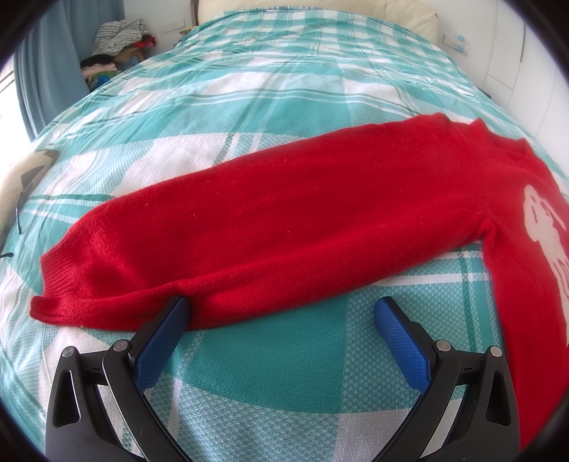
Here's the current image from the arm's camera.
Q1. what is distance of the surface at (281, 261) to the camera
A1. around 10.2 cm

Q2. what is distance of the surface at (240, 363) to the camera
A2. around 8.2 cm

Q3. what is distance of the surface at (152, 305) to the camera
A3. around 9.1 cm

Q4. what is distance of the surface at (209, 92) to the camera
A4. around 21.6 cm

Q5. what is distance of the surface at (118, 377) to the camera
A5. around 4.1 cm

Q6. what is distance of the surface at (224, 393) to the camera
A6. around 7.3 cm

